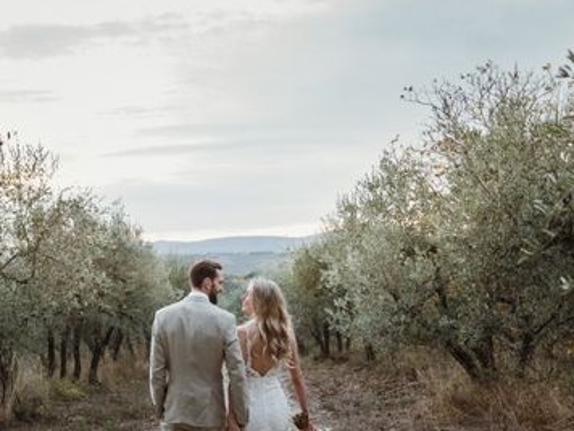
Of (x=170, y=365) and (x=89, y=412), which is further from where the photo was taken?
(x=89, y=412)

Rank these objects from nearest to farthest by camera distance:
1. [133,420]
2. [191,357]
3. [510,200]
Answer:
[191,357] → [510,200] → [133,420]

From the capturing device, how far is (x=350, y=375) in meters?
32.1

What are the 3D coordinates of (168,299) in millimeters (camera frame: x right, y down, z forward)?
(-6919, 4895, 42787)

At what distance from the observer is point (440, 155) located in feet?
58.2

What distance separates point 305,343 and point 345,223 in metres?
25.7

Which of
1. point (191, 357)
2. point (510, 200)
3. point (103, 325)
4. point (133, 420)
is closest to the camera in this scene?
point (191, 357)

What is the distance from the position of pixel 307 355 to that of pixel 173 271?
1347cm

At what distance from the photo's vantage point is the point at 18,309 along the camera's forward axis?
2146cm

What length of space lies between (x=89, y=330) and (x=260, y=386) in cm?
2823

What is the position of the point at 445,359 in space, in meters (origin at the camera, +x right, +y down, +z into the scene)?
(5.06, 4.60, 23.88)

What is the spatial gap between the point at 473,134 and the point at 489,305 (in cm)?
355

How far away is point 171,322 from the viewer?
297 inches

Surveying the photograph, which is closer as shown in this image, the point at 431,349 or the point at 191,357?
the point at 191,357

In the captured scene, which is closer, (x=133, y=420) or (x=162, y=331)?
(x=162, y=331)

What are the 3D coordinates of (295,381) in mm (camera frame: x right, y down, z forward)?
(94, 1751, 7747)

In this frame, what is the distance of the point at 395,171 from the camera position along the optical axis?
23.4 metres

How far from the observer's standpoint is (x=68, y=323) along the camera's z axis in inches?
1251

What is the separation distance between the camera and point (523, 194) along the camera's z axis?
13.4 m

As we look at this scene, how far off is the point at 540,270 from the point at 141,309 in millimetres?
26106

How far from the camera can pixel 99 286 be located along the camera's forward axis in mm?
28315

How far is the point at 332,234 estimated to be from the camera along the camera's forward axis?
3857 cm

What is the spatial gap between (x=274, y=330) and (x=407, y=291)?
42.3ft
